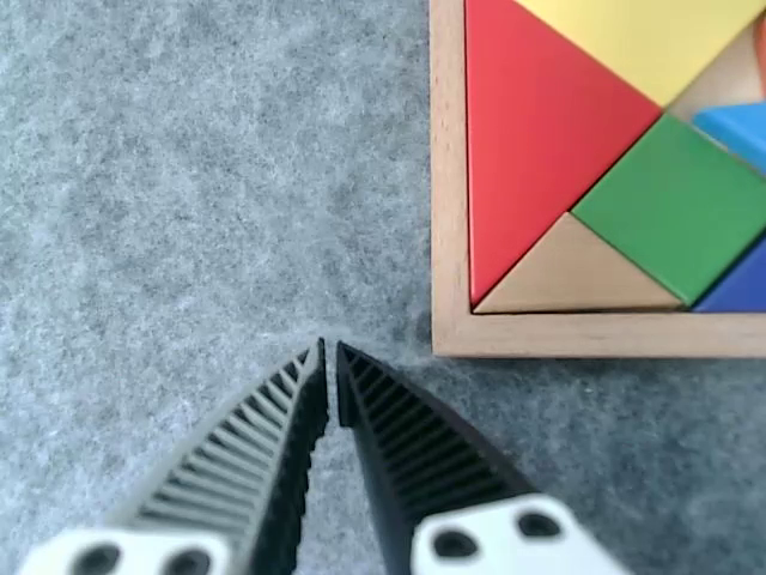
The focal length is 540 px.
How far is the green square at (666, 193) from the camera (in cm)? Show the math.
Actual span ≈ 3.5 cm
Edges: (621, 159), (741, 252)
Apparent span = sqrt((741 - 621)^2 + (252 - 159)^2) = 152 px
Distance from the camera = focal length * actual span / apparent span = 540 * 3.5 / 152 = 12.4 cm
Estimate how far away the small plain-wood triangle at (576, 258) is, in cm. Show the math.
Actual span ≈ 2.3 cm
Edges: (575, 218), (578, 310)
Apparent span = sqrt((578 - 575)^2 + (310 - 218)^2) = 92 px
Distance from the camera = focal length * actual span / apparent span = 540 * 2.3 / 92 = 13.5 cm
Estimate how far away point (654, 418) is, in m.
0.132
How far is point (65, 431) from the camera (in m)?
0.161
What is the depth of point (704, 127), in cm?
13.2
